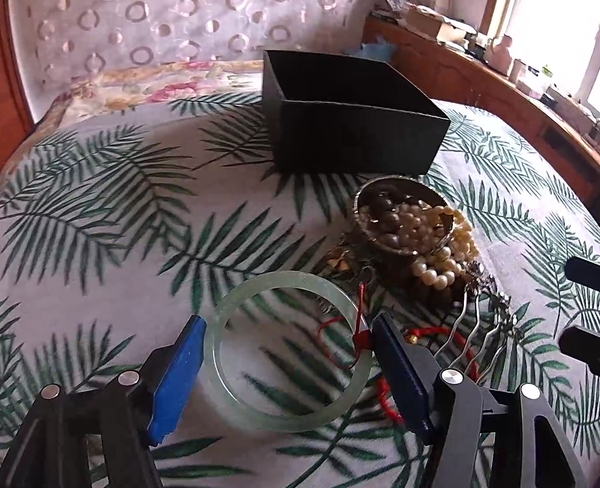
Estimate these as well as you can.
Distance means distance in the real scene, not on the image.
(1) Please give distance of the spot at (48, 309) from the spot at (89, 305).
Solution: 3.0 cm
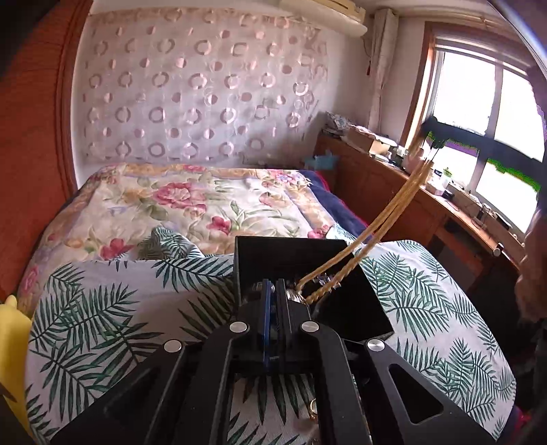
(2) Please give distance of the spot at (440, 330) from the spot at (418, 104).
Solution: 198.7 cm
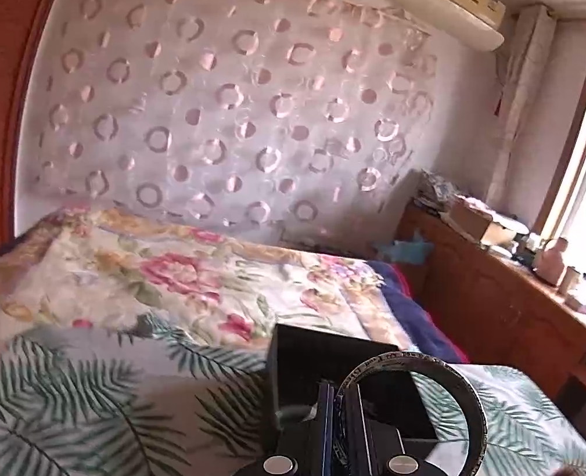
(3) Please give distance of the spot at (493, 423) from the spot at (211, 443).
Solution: 31.5 cm
